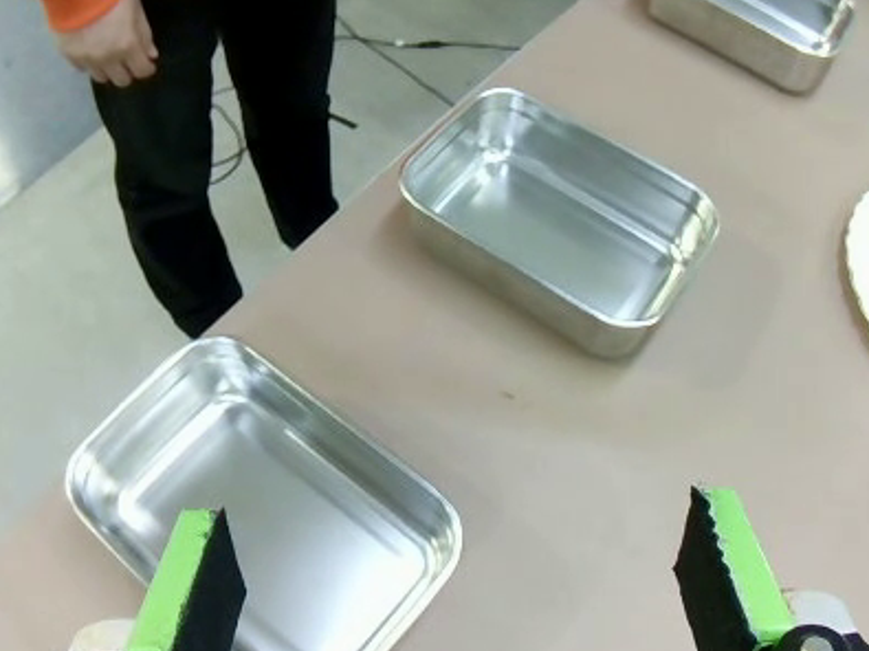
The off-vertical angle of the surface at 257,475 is 89°.
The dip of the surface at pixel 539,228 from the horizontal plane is 1°.
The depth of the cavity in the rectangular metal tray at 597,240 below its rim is 49mm.
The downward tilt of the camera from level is 59°.
